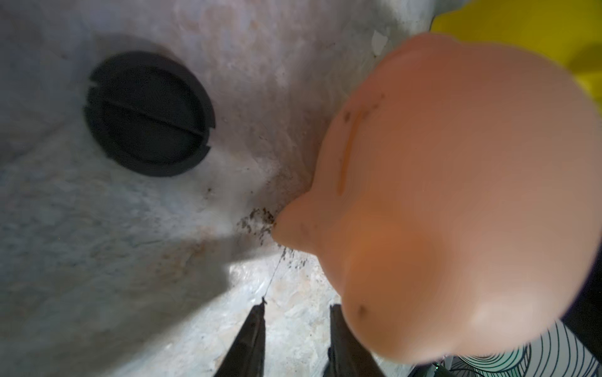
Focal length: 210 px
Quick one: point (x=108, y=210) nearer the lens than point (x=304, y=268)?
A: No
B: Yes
B

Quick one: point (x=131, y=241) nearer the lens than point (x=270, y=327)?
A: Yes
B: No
A

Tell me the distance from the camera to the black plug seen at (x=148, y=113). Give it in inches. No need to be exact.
3in

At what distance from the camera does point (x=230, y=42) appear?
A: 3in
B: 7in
A

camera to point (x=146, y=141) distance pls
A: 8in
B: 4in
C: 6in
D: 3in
D

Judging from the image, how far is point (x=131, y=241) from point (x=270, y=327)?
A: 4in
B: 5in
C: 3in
A

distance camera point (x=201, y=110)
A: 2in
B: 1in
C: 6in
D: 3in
D

